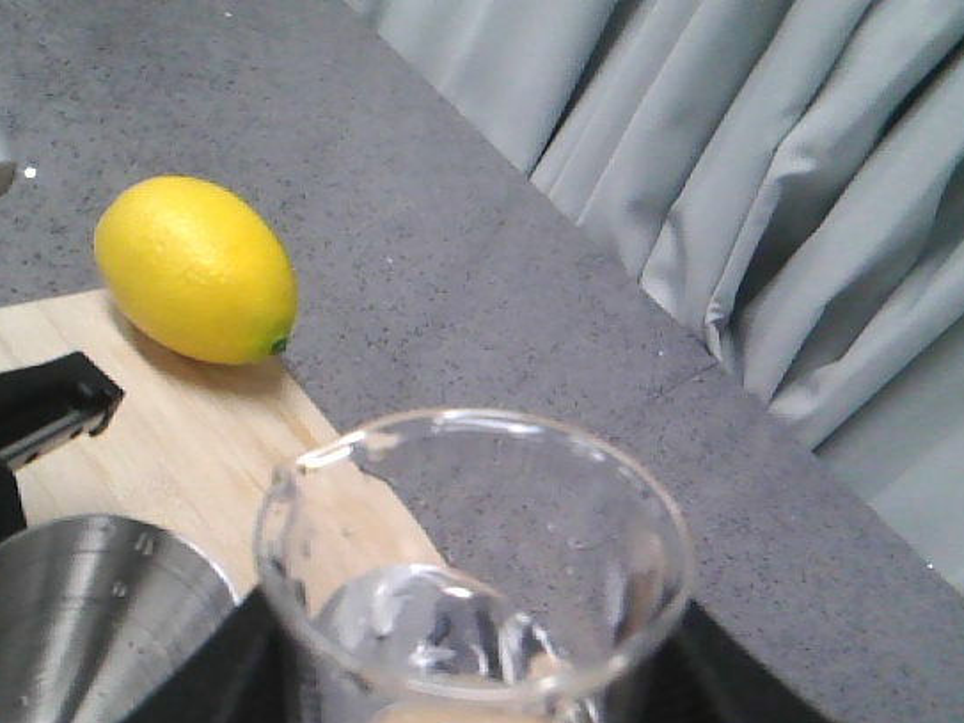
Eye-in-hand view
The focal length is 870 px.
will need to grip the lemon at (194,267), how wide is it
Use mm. 83 millimetres
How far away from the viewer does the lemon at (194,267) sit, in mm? 323 millimetres
